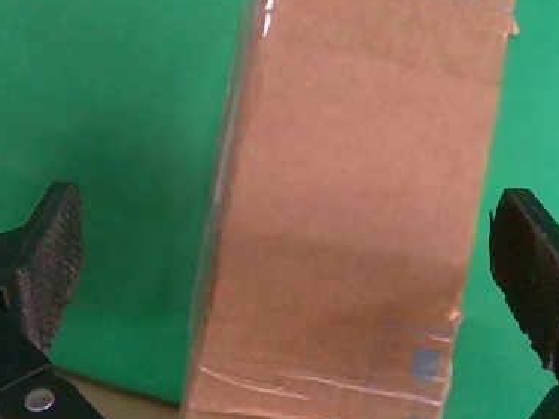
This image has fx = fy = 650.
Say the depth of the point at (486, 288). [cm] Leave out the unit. 39.7
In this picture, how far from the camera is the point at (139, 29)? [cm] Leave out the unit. 38.7
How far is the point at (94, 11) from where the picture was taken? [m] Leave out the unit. 0.385
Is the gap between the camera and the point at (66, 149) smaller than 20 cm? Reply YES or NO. NO
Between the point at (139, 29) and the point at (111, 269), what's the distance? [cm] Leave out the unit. 14.6
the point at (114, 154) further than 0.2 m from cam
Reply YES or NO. YES
